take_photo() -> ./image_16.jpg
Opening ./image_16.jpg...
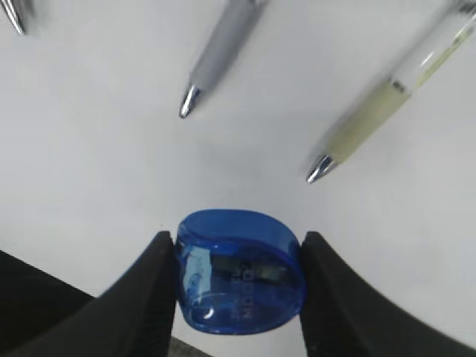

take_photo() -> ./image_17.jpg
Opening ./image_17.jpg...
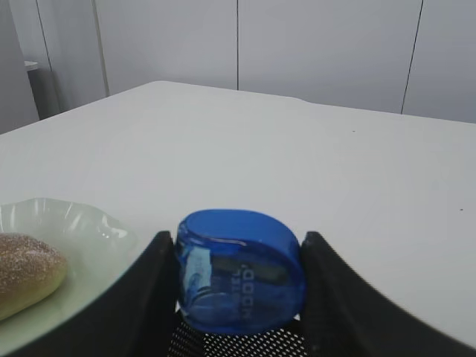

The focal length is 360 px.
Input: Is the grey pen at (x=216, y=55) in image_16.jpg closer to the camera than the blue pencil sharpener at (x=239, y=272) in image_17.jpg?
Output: No.
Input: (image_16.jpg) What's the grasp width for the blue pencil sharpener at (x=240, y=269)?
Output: 3.6 cm.
